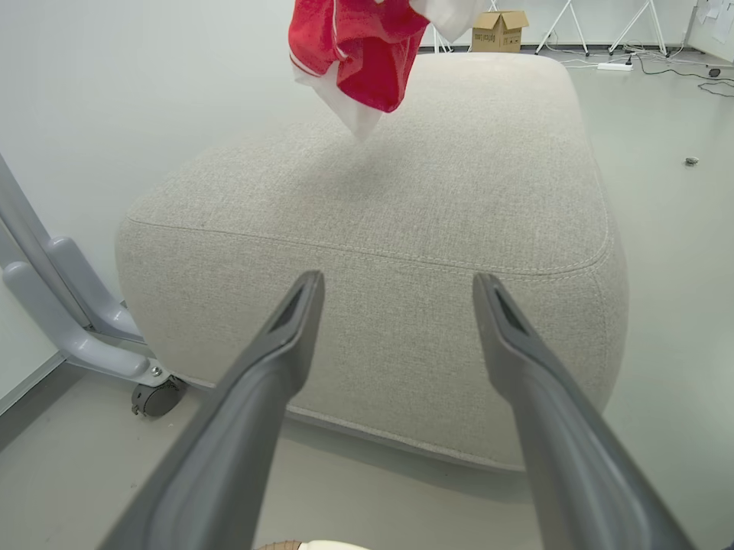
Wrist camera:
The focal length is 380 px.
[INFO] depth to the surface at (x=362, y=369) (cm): 34.6
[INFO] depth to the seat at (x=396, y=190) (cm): 34.8
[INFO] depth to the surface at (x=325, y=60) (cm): 30.4
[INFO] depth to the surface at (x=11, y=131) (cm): 50.7
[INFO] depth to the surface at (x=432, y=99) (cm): 55.8
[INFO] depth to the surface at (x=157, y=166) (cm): 72.7
